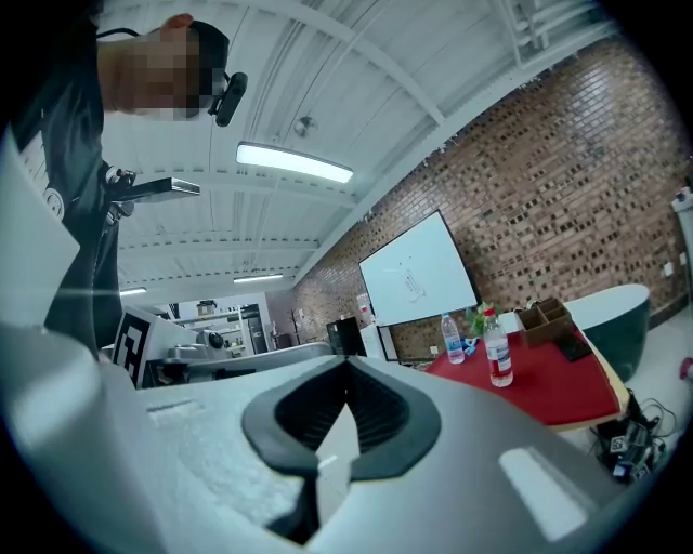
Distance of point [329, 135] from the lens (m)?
Roughly 1.491 m

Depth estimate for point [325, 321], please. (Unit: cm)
Roughly 372.4 cm

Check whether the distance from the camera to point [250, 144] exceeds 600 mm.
Yes

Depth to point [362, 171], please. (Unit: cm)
Roughly 215.5 cm

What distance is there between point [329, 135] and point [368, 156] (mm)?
Roughly 641 mm

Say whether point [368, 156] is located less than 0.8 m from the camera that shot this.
No

